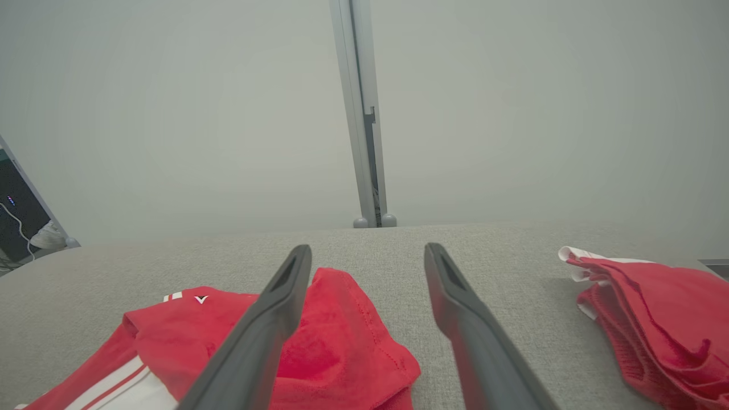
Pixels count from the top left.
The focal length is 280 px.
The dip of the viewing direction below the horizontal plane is 22°.
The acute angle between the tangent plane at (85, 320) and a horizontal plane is 0°.
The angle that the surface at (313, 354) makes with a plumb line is 52°.
